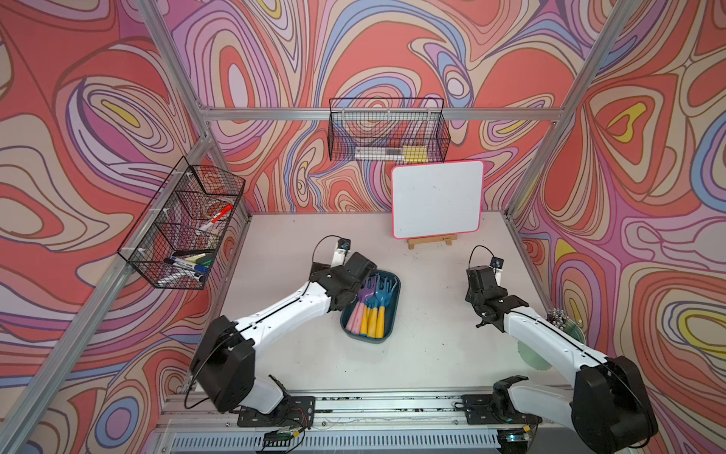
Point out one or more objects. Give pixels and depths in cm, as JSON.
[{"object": "blue rake yellow handle", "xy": [384, 294], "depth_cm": 90.8}, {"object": "wooden easel stand", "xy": [411, 242], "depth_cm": 107.8}, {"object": "pink framed whiteboard", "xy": [435, 199], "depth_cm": 103.6}]
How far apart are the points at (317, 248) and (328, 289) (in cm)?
19.0
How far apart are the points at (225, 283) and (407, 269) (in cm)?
70.8
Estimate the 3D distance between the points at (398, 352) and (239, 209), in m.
0.88
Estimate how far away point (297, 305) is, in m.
0.52
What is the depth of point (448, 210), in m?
1.05
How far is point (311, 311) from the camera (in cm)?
53.0
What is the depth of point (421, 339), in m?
0.88
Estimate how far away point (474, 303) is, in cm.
70.8
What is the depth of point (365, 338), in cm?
82.8
